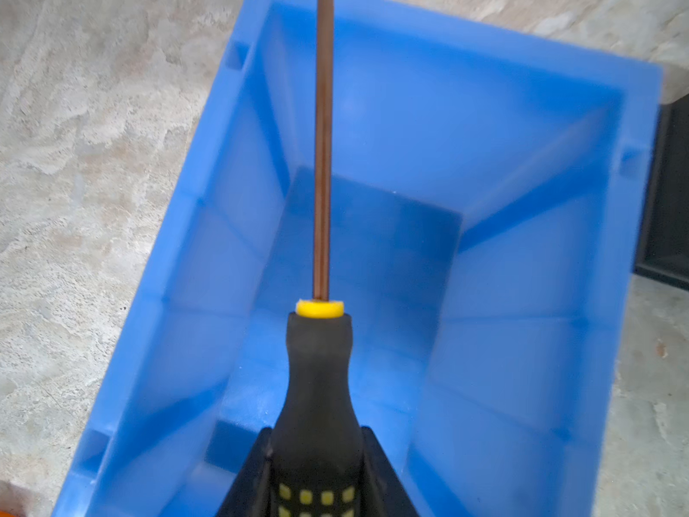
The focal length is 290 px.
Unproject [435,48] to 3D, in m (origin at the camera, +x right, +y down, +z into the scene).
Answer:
(0.033, -0.072, 0.112)

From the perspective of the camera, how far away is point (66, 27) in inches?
9.74

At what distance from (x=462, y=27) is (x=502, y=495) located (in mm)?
165

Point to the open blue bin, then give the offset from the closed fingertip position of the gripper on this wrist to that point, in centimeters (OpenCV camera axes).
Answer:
(539,134), offset (8.9, -10.1, 3.7)

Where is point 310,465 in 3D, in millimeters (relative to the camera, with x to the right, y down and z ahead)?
(-9, 49, 71)

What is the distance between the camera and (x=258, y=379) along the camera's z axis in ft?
0.634

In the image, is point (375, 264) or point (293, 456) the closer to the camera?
point (293, 456)

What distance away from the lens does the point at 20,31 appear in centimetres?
24.5

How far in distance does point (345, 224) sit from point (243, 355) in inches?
4.41

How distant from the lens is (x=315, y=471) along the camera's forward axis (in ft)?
0.232

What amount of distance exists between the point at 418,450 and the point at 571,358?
10.9cm

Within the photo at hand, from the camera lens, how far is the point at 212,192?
0.113 metres

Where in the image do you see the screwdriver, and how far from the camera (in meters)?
(317, 403), 0.077 meters

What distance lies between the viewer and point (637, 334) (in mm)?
216

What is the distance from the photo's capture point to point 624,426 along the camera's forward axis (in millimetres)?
206

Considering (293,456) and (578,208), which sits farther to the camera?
(578,208)

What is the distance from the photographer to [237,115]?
0.116 m

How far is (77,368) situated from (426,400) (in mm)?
250

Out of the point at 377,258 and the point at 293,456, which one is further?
the point at 377,258
